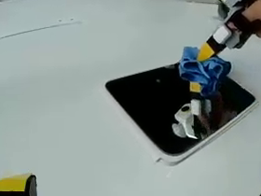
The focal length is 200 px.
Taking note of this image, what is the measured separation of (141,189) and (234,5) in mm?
315

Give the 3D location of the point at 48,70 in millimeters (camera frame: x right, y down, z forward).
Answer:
(-158, -53, 357)

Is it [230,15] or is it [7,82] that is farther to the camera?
[7,82]

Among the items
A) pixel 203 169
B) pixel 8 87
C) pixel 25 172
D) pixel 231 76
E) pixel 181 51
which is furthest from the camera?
pixel 181 51

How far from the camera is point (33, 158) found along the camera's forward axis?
206 millimetres

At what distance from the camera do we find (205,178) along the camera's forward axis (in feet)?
0.663

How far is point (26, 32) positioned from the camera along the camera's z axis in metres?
0.524

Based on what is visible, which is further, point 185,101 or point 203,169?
point 185,101

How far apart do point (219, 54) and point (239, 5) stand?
0.720ft

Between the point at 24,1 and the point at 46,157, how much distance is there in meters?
1.074

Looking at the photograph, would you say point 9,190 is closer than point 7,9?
Yes

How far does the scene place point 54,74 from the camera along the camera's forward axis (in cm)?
34.7

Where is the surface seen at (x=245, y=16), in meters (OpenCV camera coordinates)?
(0.189, -0.139, 0.269)

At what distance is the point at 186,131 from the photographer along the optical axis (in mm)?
252

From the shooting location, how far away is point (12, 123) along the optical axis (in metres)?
0.245

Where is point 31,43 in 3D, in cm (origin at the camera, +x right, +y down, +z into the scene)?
(-26.2, -14.2, 45.8)

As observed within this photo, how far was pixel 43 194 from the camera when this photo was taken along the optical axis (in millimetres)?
174

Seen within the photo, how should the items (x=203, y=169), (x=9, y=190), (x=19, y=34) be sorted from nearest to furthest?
(x=9, y=190), (x=203, y=169), (x=19, y=34)

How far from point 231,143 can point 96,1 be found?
0.856 m

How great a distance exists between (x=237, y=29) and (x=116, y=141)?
0.269 meters

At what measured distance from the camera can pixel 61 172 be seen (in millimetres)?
198

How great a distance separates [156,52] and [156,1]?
647 mm

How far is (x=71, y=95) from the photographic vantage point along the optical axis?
0.302m
